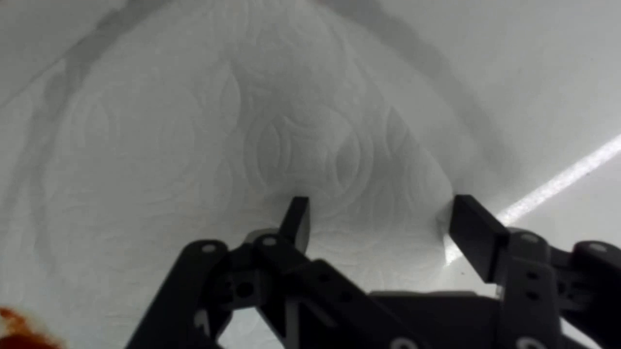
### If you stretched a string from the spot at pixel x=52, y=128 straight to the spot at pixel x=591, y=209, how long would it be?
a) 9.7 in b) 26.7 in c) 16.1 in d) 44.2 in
a)

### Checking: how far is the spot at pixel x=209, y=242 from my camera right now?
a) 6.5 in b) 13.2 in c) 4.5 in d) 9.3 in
c)

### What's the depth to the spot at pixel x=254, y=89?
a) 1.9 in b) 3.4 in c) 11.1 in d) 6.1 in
d)

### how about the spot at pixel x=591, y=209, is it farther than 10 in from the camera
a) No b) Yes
a)

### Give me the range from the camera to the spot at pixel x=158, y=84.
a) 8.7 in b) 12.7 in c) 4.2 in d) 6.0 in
d)

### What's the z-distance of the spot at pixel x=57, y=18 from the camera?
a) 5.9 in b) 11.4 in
a)

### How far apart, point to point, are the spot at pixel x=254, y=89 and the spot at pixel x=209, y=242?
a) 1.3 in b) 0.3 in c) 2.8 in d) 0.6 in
c)

